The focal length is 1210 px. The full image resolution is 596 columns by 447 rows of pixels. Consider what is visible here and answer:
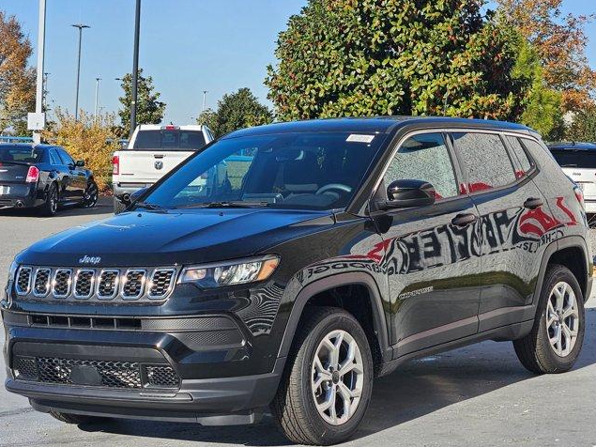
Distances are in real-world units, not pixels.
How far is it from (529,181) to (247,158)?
6.55ft

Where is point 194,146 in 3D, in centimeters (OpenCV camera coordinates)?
(-205, -152, 2406)

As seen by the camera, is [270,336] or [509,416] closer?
[270,336]

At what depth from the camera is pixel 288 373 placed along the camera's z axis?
229 inches

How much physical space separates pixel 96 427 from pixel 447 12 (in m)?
12.1

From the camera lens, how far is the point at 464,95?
1770 cm

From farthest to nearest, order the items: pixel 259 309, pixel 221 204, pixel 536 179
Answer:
1. pixel 536 179
2. pixel 221 204
3. pixel 259 309

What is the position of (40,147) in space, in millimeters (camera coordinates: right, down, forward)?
(-5389, -1583, 25404)

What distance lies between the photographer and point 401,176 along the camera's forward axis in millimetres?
6875

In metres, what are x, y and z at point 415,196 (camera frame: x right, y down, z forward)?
(0.63, -0.14, 6.51)

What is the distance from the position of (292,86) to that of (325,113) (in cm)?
64

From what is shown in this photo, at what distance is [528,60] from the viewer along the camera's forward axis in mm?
52566

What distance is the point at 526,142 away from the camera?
8266 millimetres

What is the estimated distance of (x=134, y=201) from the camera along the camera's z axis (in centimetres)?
723

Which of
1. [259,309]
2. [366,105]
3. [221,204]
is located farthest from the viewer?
[366,105]

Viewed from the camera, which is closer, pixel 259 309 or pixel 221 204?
pixel 259 309

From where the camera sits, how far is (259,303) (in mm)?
5601

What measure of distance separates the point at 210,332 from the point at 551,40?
53.9m

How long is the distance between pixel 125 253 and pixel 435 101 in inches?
484

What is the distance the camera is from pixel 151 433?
6.53 m

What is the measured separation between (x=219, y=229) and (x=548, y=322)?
10.1 ft

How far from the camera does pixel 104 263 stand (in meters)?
5.67
